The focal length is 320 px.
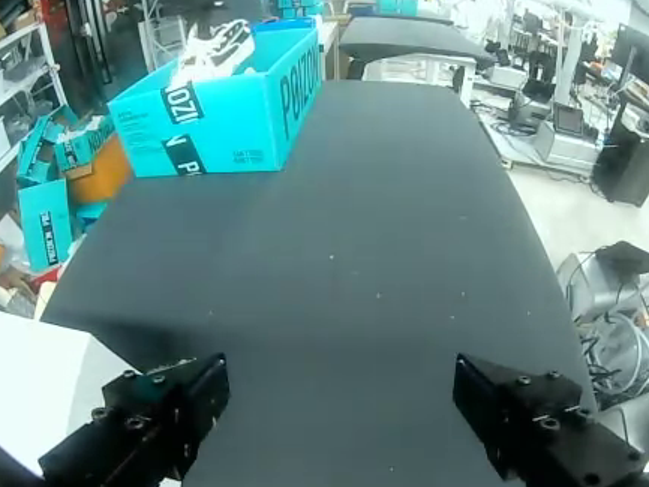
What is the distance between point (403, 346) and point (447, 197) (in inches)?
9.10

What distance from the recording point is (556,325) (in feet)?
0.87

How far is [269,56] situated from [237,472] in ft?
2.66

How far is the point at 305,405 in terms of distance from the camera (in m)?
0.24

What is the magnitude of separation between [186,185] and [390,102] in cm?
45.6

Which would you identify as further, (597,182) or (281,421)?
(597,182)

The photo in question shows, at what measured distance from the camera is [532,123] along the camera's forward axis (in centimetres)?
181.4

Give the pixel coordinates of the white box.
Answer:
(14, 381)

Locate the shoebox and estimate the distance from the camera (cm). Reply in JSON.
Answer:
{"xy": [225, 113], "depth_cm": 40.1}

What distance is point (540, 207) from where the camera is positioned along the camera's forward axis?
1433mm

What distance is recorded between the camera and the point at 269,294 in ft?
1.06

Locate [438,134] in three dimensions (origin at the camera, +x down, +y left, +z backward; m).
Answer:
(-0.204, -0.210, -0.537)

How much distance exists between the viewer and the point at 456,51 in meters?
1.08

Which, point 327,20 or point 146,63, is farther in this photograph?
point 146,63

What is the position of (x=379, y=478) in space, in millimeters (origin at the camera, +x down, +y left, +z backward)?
(185, -41, -195)

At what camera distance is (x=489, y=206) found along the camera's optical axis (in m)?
0.40

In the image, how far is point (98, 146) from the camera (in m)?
1.21

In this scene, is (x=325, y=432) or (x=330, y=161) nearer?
(x=325, y=432)

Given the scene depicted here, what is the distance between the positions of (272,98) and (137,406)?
1.354 ft
